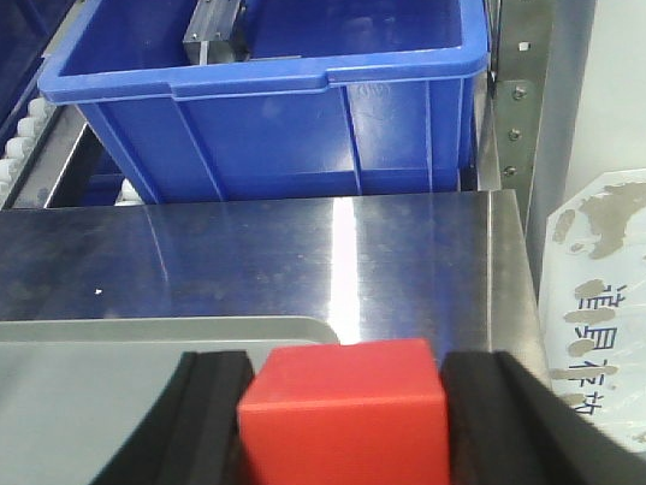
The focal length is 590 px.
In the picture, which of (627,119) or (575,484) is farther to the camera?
(627,119)

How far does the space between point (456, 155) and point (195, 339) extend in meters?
0.269

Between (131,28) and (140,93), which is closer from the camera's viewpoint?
(140,93)

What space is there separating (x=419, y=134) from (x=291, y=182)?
0.133 meters

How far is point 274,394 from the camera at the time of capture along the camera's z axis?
10.0 centimetres

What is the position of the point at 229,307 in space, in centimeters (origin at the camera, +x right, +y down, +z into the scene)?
(-7.3, 5.1, 47.6)

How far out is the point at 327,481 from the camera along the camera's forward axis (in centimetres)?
9.8

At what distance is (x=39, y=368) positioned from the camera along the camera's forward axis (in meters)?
0.455

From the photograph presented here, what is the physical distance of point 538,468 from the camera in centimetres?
8.2

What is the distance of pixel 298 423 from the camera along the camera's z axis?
0.313 ft

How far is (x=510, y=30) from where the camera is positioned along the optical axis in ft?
1.898

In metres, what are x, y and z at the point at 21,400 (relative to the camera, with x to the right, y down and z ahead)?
(-0.213, 0.112, 0.438)

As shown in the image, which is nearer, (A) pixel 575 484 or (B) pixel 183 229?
(A) pixel 575 484

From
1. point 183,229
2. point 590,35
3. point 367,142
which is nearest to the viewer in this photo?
point 367,142

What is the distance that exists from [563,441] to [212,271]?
0.446 metres

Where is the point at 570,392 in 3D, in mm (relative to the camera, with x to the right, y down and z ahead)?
(442, 268, 1062)

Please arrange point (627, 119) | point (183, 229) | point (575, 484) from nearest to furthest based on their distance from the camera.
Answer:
point (575, 484), point (183, 229), point (627, 119)

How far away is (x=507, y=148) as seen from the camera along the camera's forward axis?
664mm

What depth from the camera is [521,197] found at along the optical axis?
0.708 meters

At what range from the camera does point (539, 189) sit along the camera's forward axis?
83.9 cm

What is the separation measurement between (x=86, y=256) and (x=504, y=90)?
443mm

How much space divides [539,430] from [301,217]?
46.0cm

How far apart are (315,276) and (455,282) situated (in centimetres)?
11.1
